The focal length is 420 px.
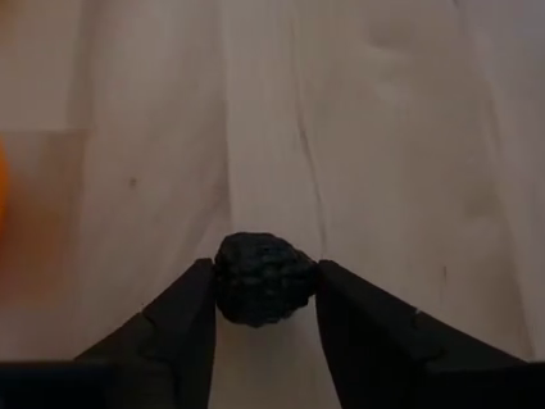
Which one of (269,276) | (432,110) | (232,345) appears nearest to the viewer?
(269,276)

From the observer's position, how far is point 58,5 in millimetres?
142

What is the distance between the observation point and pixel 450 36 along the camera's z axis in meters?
0.170

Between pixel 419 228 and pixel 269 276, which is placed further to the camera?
pixel 419 228

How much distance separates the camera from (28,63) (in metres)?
0.132

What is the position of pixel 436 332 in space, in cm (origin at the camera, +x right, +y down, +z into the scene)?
(2.7, 2.1, 7.0)

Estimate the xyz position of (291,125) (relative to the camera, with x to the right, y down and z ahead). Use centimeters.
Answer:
(0.6, -2.7, 14.4)

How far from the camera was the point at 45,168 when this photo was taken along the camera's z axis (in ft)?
0.401

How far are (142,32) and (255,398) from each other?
0.126 m

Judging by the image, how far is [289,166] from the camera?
0.455ft

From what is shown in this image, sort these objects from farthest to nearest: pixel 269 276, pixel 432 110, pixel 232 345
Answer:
pixel 432 110
pixel 232 345
pixel 269 276

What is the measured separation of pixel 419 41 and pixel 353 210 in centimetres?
7.7

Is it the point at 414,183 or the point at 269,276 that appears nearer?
the point at 269,276

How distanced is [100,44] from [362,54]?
0.095m

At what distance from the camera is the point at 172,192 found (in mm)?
128

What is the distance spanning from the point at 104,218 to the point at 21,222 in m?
0.024

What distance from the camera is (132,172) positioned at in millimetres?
127

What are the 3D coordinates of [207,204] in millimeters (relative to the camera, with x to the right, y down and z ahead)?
(-21, 0, 129)

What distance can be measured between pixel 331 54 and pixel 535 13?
92 millimetres

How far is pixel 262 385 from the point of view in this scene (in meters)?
0.115

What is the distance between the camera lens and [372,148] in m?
0.147

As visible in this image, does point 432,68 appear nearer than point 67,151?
No

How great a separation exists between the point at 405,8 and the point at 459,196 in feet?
0.260
